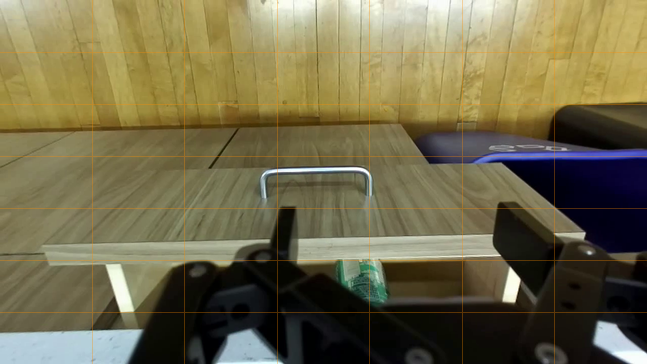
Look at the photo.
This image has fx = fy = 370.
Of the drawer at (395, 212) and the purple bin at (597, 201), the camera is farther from the purple bin.
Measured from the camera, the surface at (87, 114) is 1.057 metres away.
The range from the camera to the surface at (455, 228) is 0.307 metres.
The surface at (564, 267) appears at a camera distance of 0.099 metres.
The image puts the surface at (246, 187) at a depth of 0.385 metres.
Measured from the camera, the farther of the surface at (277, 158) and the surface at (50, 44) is the surface at (50, 44).
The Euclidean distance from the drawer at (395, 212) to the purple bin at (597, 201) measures 0.589 metres.
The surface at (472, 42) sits 1.002 metres from the camera.
